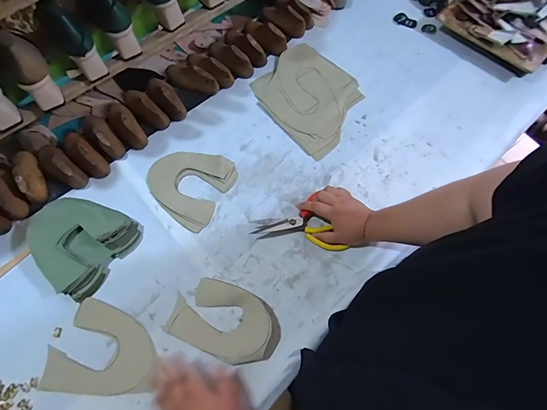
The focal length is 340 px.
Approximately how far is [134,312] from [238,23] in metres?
0.899

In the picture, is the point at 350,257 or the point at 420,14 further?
the point at 420,14

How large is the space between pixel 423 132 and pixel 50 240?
2.615 ft

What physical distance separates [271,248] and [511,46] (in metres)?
0.732

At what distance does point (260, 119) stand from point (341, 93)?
0.206m

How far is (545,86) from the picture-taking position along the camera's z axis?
2.680 ft

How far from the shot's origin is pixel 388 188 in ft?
2.352

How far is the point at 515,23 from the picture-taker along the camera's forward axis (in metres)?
0.797

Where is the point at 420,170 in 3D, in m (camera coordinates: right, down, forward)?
(0.317, -0.075, 0.732)

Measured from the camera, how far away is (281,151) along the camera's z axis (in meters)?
0.756

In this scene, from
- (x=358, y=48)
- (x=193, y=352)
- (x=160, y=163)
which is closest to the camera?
(x=193, y=352)

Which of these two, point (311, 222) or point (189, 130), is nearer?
point (311, 222)

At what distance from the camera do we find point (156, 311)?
62.5 centimetres

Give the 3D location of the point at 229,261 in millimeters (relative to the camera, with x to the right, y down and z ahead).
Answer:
(-86, 109, 659)

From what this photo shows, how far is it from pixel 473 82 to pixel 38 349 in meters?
1.085

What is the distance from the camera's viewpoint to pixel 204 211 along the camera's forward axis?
0.698 m

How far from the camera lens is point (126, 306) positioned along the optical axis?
0.628m

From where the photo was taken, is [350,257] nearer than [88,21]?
Yes

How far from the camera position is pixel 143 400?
575 mm

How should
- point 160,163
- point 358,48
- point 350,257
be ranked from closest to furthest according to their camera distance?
point 350,257 → point 160,163 → point 358,48

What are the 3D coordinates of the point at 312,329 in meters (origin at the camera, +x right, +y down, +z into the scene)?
(0.071, 0.223, 0.608)

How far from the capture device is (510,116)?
0.780m
